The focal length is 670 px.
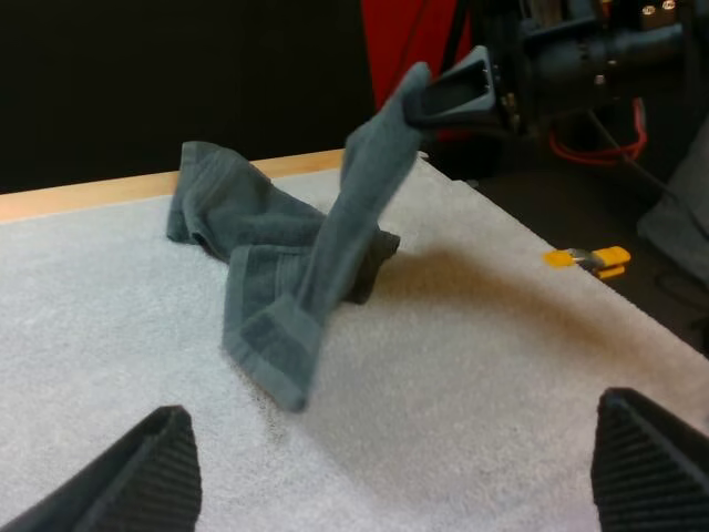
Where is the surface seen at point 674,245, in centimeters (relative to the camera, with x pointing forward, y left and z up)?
(133.8, -60.3, 6.4)

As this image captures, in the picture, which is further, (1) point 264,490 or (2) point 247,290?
(2) point 247,290

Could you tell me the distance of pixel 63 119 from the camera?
36.22 inches

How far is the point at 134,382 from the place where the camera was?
0.542 meters

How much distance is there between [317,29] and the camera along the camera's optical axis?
43.04 inches

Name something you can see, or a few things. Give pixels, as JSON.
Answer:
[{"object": "hanging towel", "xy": [332, 249]}]

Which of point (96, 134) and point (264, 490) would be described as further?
point (96, 134)

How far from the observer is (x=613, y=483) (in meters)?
0.094

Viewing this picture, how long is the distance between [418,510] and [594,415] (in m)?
0.208

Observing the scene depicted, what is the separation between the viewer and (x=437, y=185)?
940mm

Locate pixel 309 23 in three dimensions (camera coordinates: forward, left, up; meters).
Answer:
(1.080, 0.092, 0.405)

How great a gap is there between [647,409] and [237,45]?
102.8cm

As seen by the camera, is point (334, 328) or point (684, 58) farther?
point (334, 328)

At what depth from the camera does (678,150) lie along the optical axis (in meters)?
1.335

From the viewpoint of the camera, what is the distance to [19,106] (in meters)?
0.884

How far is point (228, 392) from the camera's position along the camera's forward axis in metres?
0.552

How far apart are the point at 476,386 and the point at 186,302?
11.01 inches

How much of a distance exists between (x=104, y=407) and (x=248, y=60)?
2.235ft
